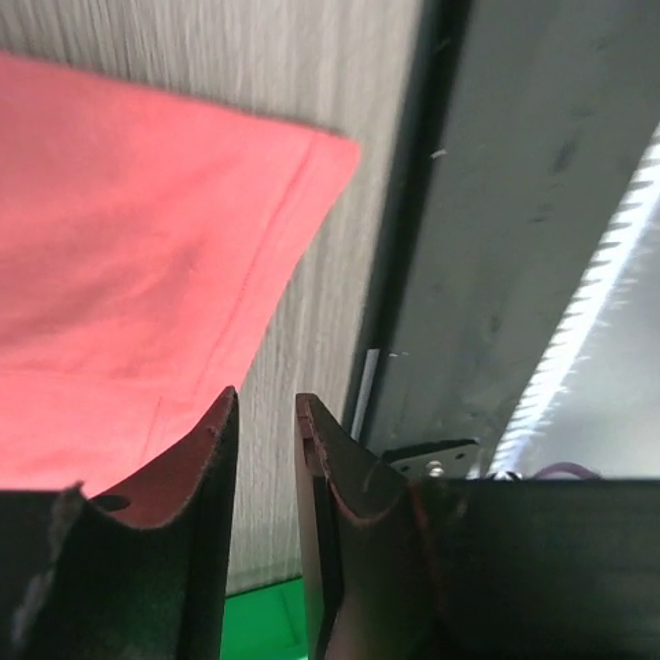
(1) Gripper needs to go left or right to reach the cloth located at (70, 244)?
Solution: left
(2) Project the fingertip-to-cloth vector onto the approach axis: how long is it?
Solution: ~64 mm
